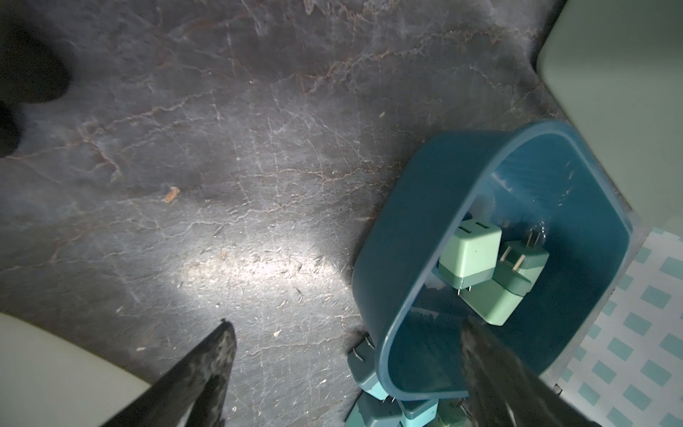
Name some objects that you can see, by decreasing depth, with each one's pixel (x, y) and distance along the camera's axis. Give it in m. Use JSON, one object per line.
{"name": "green plug adapter", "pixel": [494, 300], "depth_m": 0.211}
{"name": "green plug adapter", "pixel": [360, 360], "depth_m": 0.196}
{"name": "green plug adapter", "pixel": [468, 259], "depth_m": 0.184}
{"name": "blue plastic bin", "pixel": [543, 175], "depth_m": 0.171}

